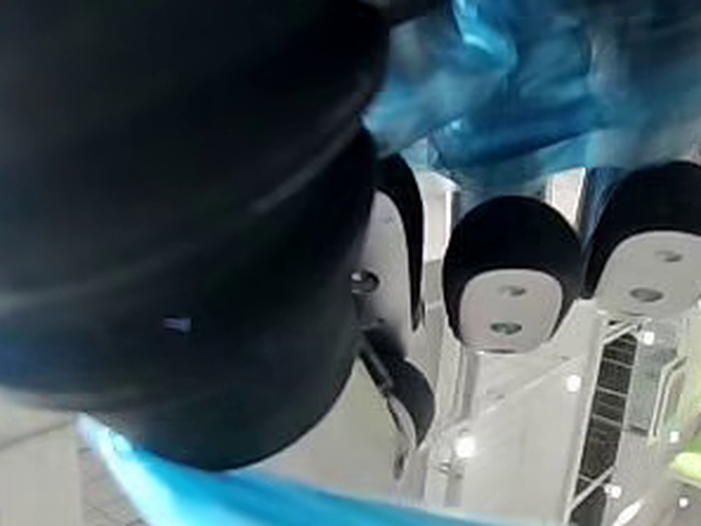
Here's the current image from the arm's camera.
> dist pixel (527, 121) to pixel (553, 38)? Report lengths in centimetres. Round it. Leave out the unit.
2
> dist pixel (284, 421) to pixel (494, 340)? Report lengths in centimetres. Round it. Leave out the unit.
5
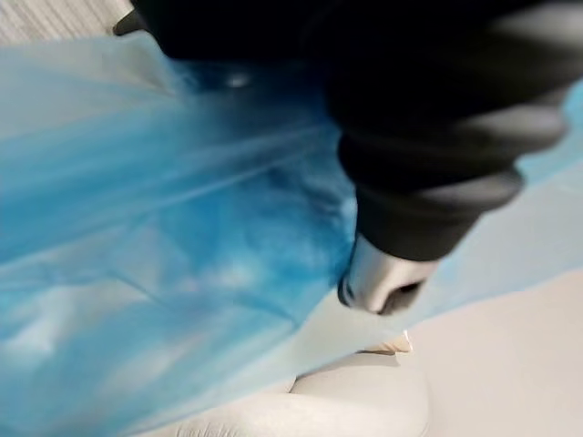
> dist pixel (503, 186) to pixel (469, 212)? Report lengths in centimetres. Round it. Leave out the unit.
1
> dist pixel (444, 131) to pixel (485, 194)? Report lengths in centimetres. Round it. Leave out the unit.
2
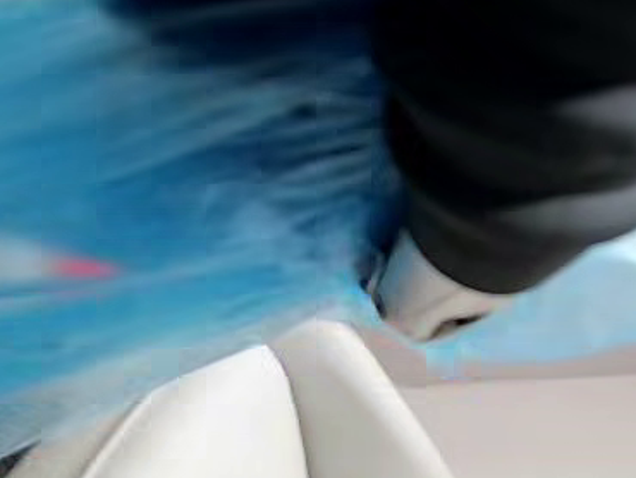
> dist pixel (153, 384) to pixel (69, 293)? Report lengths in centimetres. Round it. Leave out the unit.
4
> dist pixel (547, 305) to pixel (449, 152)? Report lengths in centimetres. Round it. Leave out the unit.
6
